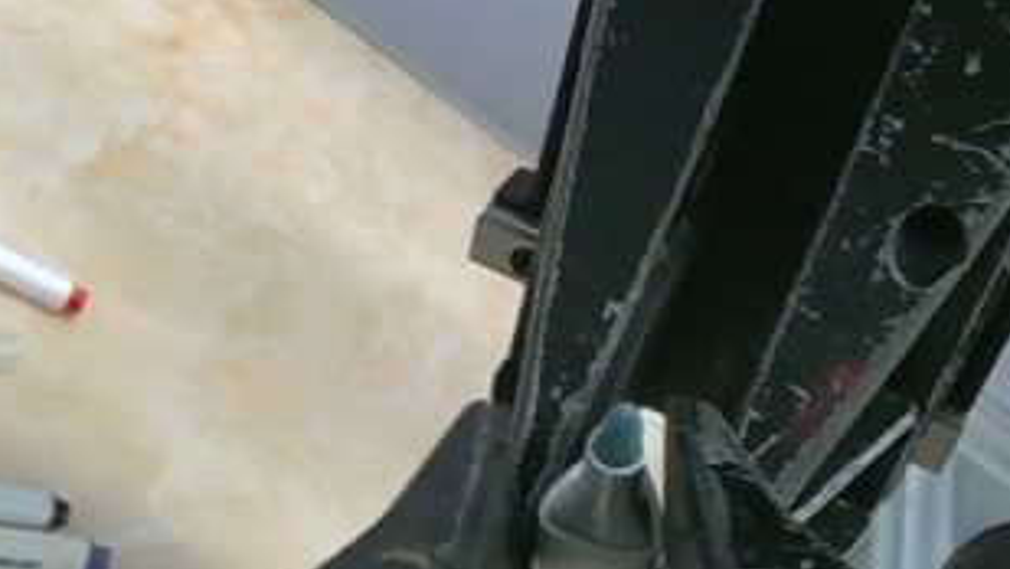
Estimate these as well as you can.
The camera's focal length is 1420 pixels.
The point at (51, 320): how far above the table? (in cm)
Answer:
about 0.0 cm
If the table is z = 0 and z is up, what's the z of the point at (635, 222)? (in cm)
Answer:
about 23.5 cm
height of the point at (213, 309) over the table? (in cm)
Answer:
about 0.0 cm
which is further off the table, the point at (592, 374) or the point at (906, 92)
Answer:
the point at (906, 92)
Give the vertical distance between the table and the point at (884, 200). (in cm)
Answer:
about 25.4 cm
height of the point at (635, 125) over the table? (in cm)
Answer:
about 24.2 cm
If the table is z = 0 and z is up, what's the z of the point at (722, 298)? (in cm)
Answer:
about 22.9 cm
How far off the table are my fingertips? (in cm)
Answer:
about 22.2 cm
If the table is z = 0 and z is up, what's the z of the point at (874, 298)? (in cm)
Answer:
about 24.6 cm
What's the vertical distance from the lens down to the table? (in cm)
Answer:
about 31.5 cm
